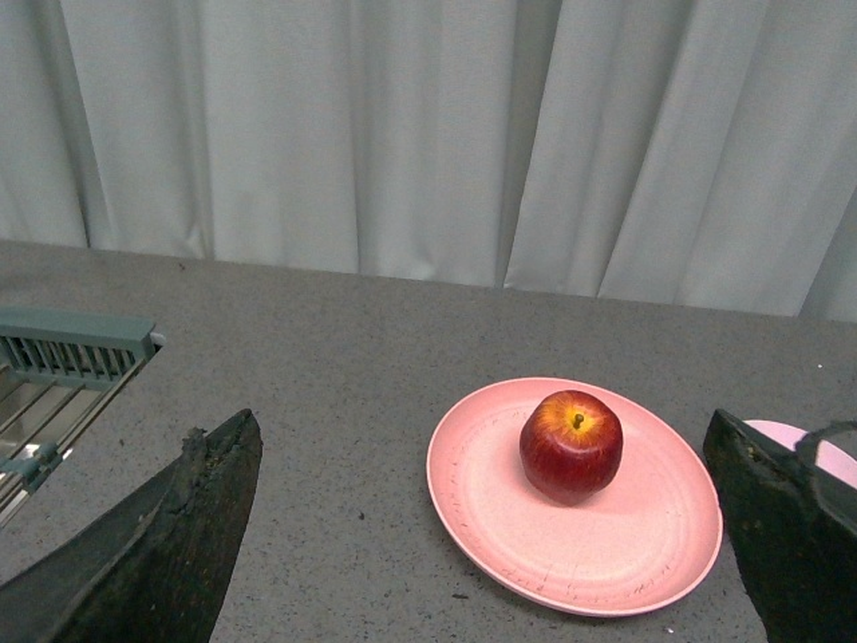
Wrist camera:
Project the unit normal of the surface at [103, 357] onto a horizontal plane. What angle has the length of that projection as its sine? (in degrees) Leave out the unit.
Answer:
89
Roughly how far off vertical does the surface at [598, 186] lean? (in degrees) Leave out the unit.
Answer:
1
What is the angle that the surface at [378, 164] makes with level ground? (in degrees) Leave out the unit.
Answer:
87
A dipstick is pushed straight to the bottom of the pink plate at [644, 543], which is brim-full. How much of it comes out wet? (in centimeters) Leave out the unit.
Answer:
2.4
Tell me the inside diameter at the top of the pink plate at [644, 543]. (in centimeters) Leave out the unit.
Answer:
21.9
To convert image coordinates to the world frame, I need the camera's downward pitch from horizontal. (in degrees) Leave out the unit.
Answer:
33
